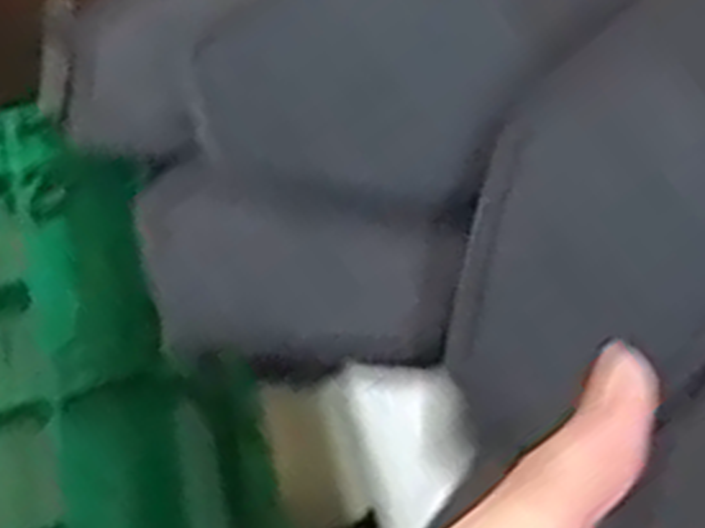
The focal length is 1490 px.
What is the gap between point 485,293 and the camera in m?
0.424

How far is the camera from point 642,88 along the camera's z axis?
0.406 metres

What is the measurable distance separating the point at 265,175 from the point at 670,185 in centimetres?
12.6

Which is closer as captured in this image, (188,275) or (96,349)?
(188,275)

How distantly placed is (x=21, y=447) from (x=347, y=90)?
1.056ft

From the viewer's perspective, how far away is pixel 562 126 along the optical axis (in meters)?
0.415

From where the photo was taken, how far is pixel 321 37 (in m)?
0.455

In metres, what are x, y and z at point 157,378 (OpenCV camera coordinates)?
(-0.090, 0.053, 0.709)

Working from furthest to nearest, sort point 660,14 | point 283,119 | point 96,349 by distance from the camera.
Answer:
point 96,349 > point 283,119 > point 660,14

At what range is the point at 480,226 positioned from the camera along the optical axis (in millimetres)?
424

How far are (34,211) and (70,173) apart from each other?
0.085ft

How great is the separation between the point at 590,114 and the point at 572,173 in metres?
0.017

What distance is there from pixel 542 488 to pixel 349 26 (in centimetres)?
20.3

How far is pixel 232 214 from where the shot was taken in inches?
18.18

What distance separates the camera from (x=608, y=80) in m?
0.409

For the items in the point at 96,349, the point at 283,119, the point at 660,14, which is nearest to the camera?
the point at 660,14

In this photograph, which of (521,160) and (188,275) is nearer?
(521,160)

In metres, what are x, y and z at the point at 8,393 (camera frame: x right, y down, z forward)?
(-0.156, 0.059, 0.702)

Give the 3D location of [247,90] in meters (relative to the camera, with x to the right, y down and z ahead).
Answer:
(-0.032, -0.053, 0.462)

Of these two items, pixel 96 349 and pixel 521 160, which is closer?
pixel 521 160

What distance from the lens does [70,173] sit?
2.448ft

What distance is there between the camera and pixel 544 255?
1.369ft

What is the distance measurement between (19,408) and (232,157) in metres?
0.282
